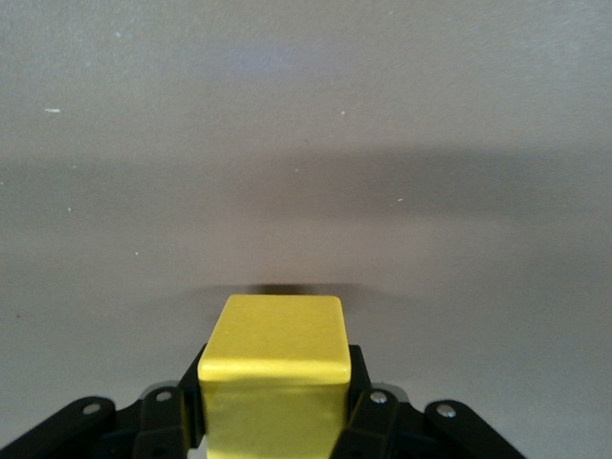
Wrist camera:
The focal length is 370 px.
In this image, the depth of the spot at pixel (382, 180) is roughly 6 inches.
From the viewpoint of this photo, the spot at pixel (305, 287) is 7 inches away.
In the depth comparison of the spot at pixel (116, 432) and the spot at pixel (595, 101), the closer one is the spot at pixel (116, 432).
